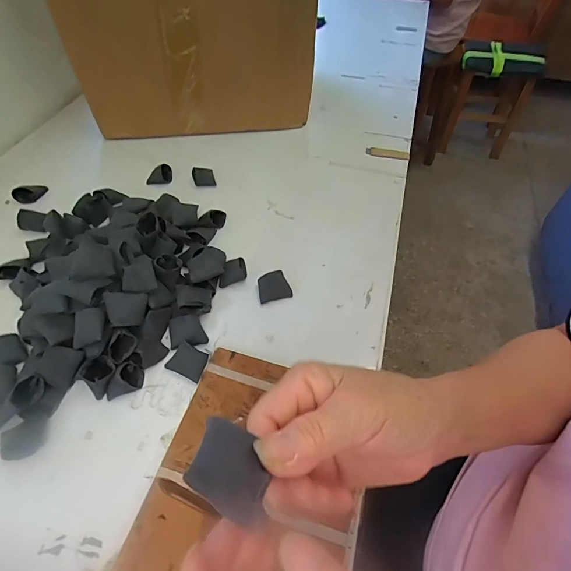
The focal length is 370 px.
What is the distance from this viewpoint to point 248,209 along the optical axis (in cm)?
57.0

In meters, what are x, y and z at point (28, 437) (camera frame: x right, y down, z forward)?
(-0.254, 0.151, 0.367)

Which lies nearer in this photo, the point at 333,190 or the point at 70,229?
the point at 70,229

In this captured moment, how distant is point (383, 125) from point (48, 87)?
66.3 centimetres

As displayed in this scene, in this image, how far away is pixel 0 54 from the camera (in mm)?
654

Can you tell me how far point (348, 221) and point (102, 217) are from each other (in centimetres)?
36.5

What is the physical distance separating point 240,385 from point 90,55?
1.867ft

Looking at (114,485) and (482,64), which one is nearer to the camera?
(114,485)

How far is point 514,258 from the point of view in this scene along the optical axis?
4.903ft

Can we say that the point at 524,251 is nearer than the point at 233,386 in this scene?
No

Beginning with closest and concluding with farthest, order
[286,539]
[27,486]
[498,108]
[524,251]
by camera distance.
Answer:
[286,539] < [27,486] < [524,251] < [498,108]

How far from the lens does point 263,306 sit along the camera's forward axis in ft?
1.52

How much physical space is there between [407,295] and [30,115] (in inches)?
47.57

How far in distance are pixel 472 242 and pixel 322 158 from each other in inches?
45.91

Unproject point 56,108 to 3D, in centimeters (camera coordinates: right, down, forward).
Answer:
(-45.6, -35.2, 73.7)

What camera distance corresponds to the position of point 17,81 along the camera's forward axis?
2.219ft

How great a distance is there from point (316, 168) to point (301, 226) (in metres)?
0.14

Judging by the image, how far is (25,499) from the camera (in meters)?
0.34

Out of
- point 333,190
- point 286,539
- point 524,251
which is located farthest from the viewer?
point 524,251

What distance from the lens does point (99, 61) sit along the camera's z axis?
0.59 meters

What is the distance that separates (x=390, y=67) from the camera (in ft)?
3.23

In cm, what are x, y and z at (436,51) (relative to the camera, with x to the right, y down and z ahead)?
(49.9, -77.5, 122.9)

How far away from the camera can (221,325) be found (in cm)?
44.9
